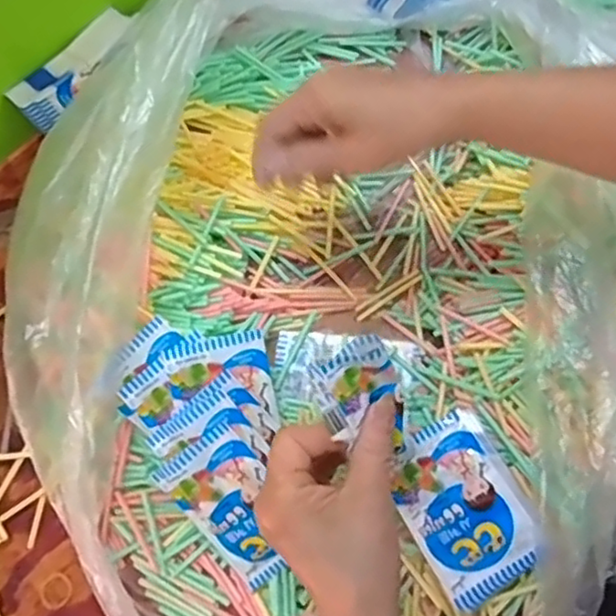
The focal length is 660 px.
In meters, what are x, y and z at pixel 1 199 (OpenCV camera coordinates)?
(-0.250, -0.090, 0.561)

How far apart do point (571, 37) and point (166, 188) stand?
1.024 feet

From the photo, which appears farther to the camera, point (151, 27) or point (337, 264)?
point (337, 264)

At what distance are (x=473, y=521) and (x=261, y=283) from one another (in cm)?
22.9

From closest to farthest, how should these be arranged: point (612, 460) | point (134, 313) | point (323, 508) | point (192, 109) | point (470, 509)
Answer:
point (323, 508), point (612, 460), point (470, 509), point (134, 313), point (192, 109)

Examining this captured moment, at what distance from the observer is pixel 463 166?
516 millimetres

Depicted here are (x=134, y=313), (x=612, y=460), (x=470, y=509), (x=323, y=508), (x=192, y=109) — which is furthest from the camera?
(x=192, y=109)

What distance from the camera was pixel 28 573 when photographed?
500 mm

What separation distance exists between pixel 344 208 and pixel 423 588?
279mm

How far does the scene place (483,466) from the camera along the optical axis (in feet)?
1.41

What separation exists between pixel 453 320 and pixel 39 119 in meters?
0.34

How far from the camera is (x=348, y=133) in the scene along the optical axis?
370mm

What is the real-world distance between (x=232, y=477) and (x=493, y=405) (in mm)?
178

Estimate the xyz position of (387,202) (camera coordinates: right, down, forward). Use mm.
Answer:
(64, -84, 519)

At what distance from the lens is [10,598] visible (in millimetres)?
495

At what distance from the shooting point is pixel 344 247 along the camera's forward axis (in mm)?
520

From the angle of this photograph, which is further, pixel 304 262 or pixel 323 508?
pixel 304 262

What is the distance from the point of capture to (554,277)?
0.41 meters

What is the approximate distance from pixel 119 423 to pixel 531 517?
281 mm

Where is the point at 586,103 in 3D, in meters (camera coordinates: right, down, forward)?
(0.142, -0.104, 0.322)

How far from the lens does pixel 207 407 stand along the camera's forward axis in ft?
1.45

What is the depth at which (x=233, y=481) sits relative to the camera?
0.44 m

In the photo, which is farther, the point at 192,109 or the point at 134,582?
the point at 192,109
